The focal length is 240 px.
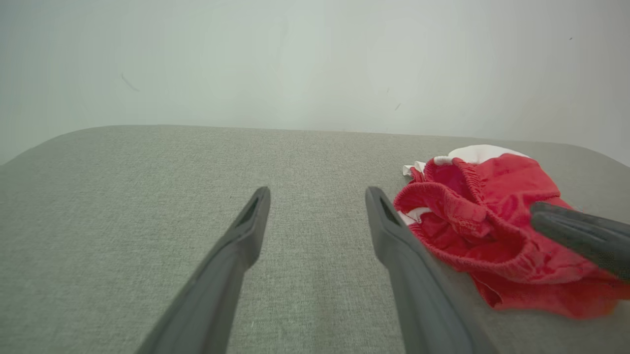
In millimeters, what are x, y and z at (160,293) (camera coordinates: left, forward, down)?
(95, 146, 77)

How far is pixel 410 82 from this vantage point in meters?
0.47

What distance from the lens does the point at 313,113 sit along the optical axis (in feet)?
1.60

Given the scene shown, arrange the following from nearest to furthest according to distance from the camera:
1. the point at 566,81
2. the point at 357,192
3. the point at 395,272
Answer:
the point at 395,272
the point at 357,192
the point at 566,81

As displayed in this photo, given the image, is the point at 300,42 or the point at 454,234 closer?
the point at 454,234

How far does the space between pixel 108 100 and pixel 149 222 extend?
1.364ft

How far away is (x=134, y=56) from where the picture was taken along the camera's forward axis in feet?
1.37

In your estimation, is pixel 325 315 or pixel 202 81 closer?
pixel 325 315

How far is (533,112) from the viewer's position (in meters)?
0.52

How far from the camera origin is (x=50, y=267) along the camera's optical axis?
15.2cm

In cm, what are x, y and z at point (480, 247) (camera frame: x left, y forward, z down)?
(-11.1, 15.7, 5.1)

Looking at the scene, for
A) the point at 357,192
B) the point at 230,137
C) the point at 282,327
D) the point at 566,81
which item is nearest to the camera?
the point at 282,327

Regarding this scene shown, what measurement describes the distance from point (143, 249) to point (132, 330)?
2.24 inches

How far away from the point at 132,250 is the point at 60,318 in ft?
0.17

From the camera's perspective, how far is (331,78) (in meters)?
0.46

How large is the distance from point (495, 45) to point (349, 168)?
42.2 cm

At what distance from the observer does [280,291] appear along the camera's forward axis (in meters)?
0.15

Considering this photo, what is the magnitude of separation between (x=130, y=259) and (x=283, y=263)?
106mm

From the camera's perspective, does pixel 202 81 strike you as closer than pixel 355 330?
No

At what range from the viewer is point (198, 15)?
39.4cm

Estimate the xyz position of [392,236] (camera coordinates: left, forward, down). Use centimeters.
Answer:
(-2.5, 7.7, 2.1)

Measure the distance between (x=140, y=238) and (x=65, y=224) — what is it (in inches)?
2.69

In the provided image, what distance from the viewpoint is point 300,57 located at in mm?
435
